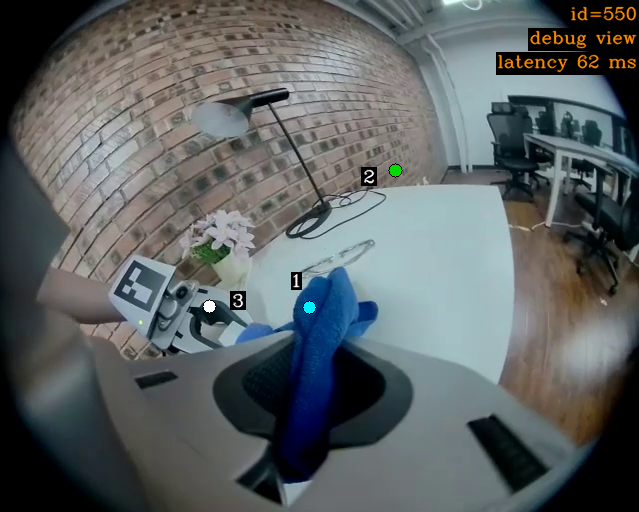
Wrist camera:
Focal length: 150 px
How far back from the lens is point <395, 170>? roughly 0.990 metres
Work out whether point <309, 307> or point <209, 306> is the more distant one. point <209, 306>
